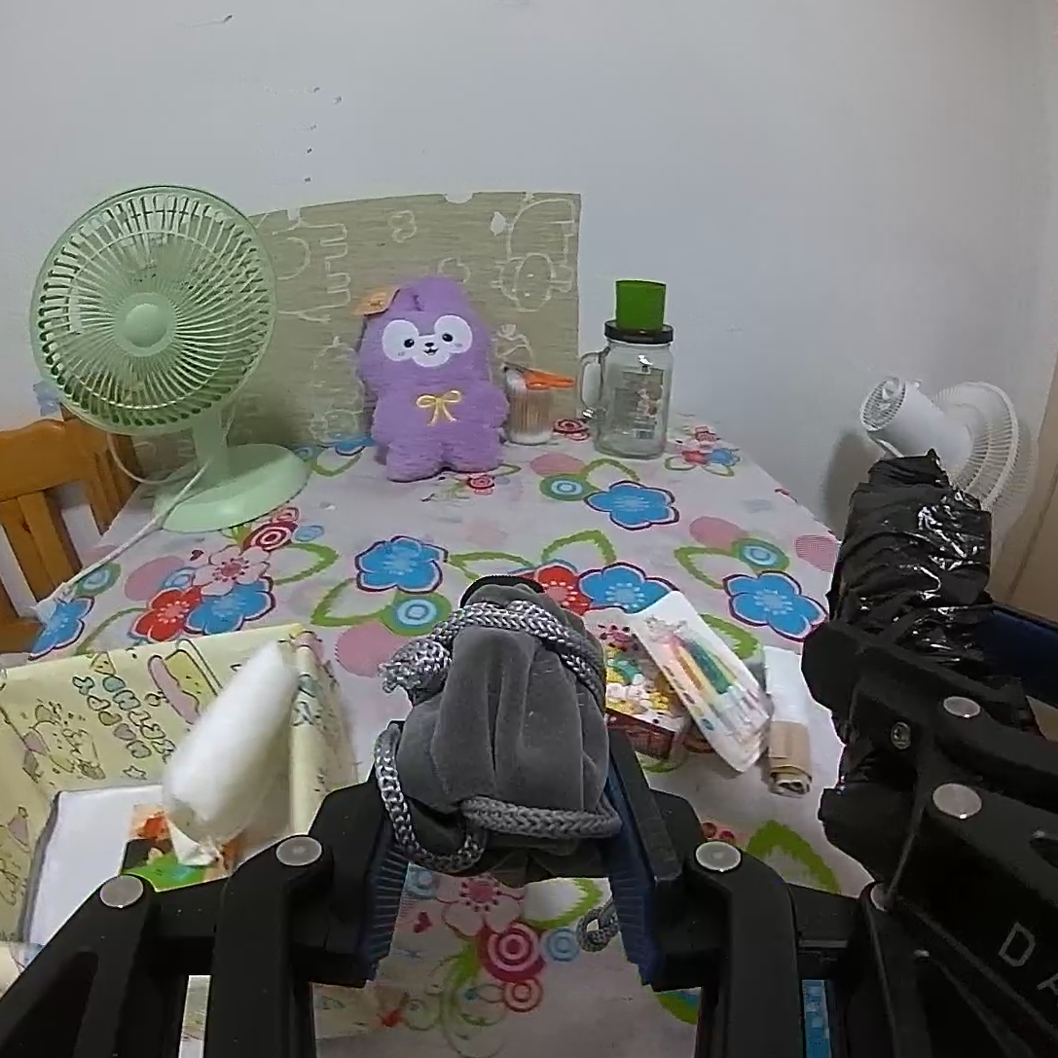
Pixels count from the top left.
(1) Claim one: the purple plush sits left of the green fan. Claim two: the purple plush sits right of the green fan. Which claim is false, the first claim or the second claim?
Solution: The first claim.
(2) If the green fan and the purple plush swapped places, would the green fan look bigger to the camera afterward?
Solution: No.
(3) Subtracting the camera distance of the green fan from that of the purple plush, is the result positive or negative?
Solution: Positive.
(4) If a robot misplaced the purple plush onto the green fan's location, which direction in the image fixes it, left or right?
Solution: Right.
